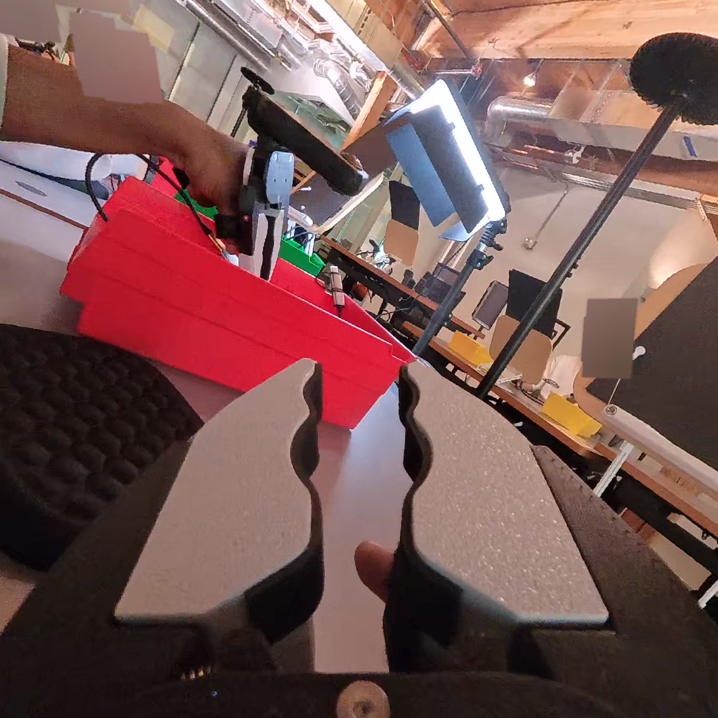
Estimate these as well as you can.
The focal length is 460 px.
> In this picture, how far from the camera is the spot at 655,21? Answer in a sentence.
The spot at 655,21 is at a depth of 3320 mm.
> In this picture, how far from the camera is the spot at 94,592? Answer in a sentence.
The spot at 94,592 is at a depth of 63 mm.
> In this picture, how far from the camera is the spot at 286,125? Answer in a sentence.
The spot at 286,125 is at a depth of 428 mm.
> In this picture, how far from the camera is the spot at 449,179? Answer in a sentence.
The spot at 449,179 is at a depth of 884 mm.
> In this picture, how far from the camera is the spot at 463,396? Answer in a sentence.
The spot at 463,396 is at a depth of 109 mm.
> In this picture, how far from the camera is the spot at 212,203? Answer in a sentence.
The spot at 212,203 is at a depth of 471 mm.
